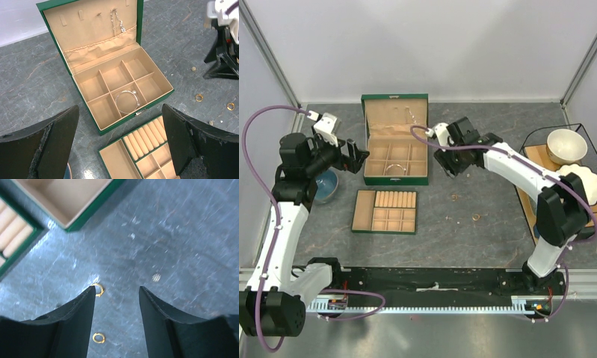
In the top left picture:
Operator: Which way must you shift to be aligned with the green box at pixel (139, 22): left or right?
Robot: right
Operator: Give the along-axis distance from the fingertip plane to the green box at pixel (139, 22).
Robot: 12.5 inches
